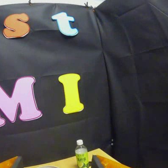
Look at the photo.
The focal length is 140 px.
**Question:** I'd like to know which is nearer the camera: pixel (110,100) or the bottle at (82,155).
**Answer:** The bottle at (82,155).

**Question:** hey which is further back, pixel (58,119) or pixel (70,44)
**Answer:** Pixel (70,44).

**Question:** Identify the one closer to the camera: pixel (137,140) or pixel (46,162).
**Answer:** Pixel (46,162).

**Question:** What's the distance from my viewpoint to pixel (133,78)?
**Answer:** ~37.9 inches.

